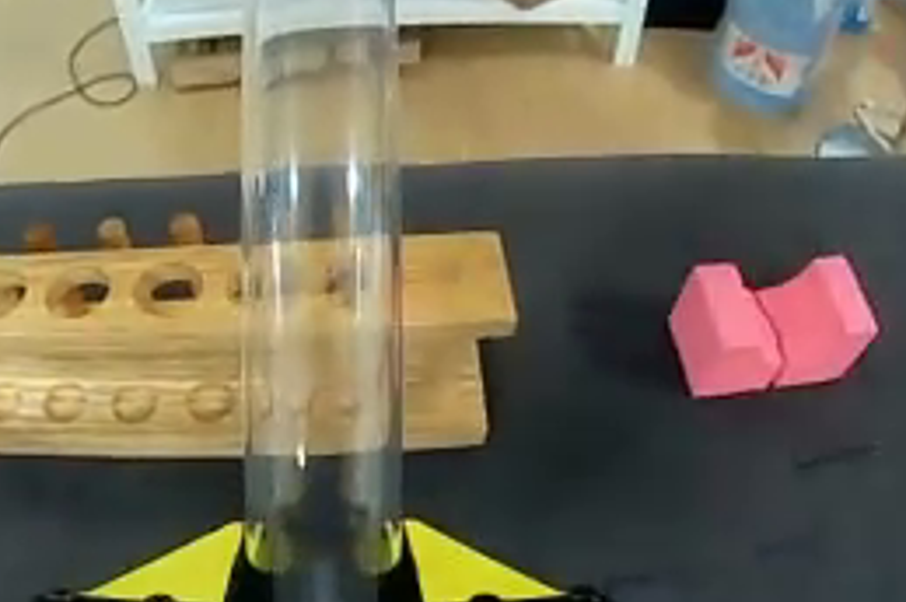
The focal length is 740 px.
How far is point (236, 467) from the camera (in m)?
0.276
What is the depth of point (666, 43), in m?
1.697
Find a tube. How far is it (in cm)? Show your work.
Pixel: (316, 26)
Edges: (250, 427), (400, 427)
Apparent size = 400 - 250 = 150 px
Actual size: about 2.0 cm
Distance = focal length * actual size / apparent size = 740 * 2.0 / 150 = 9.9 cm
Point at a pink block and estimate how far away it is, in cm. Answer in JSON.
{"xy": [729, 348], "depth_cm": 25.6}
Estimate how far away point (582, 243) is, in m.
0.341
